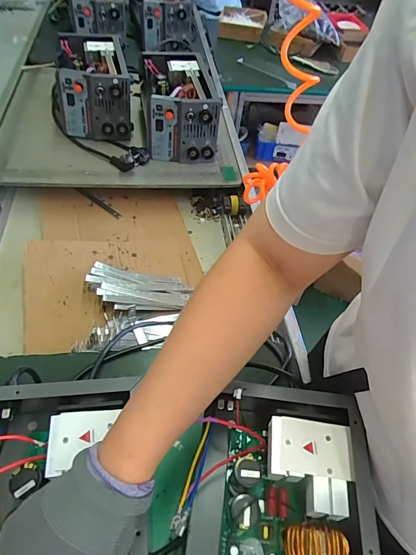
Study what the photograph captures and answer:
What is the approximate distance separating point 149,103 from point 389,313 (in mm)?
779

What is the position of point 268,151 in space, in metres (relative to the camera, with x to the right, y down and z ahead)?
(0.243, -0.510, 1.552)

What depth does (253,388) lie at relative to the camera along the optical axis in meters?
0.414

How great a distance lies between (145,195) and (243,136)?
31.26 inches

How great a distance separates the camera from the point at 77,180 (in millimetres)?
874

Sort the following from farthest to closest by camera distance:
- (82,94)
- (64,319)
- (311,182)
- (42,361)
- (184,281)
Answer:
(82,94) > (184,281) > (64,319) > (42,361) > (311,182)

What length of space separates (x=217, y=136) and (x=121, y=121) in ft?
0.781

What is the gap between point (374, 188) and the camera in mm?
245

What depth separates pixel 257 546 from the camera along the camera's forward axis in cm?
39.3

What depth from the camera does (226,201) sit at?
2.990 feet

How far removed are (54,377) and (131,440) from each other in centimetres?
33.6

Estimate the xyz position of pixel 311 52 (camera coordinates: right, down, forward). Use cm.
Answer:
(39.4, -85.7, 146.3)

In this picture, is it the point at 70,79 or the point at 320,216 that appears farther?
the point at 70,79

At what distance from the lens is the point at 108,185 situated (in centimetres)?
88.2

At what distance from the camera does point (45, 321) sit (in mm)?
710

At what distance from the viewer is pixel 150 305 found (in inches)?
28.92

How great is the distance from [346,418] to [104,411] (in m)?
0.249

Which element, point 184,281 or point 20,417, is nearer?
point 20,417

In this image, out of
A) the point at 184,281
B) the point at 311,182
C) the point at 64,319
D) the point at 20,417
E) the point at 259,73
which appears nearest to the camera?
the point at 311,182

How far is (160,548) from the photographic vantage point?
0.448 metres

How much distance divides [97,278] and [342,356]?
0.482 m

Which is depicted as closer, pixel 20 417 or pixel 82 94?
pixel 20 417

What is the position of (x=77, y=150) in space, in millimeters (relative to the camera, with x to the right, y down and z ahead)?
(-316, -306, 927)
